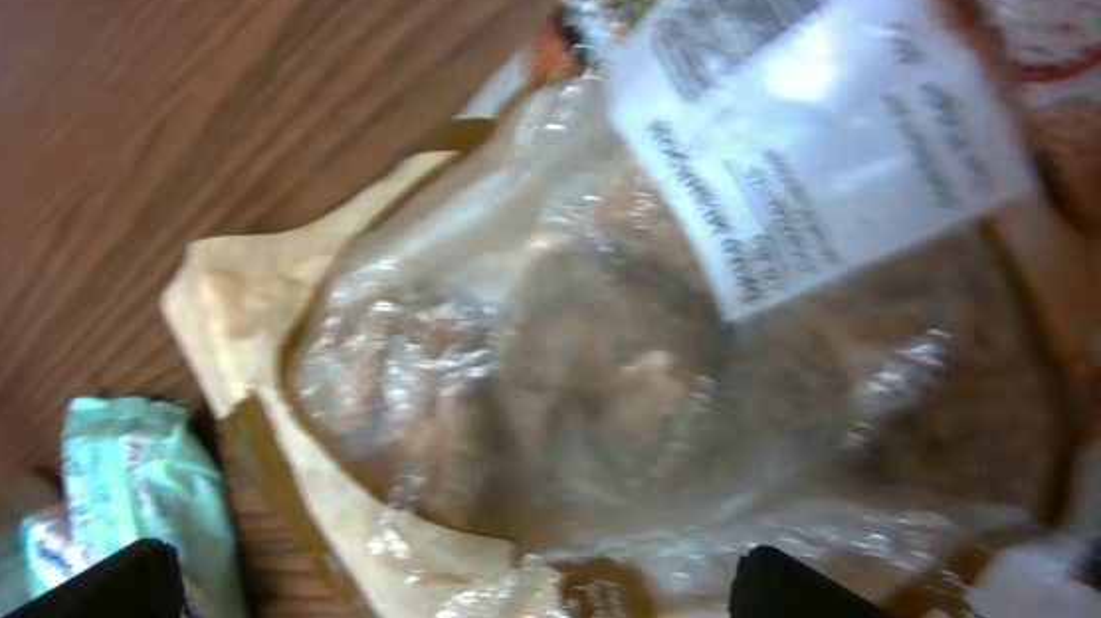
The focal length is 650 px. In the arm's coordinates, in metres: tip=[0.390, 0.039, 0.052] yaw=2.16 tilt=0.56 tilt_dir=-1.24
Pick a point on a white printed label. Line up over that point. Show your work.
White printed label: at (812, 123)
Where the gripper would land: (590, 442)
Offset right in the picture: about 0.034 m
Offset up in the picture: about 0.064 m
Picture right, in the arm's axes = (cos(yaw), sin(yaw)) = (cos(2.16), sin(2.16)) = (-0.556, 0.831)
Picture up, in the arm's axes = (-sin(yaw), cos(yaw)) = (-0.831, -0.556)
Move = offset right * picture right + offset up * picture up = 0.034 * (-0.556, 0.831) + 0.064 * (-0.831, -0.556) = (-0.072, -0.007) m
Goal = tip + move = (0.390, 0.039) + (-0.072, -0.007) = (0.318, 0.032) m
Length of the move = sqrt((-0.072)^2 + (-0.007)^2) = 0.072 m
Already lined up (within 0.02 m)? 0.072 >= 0.02, so no
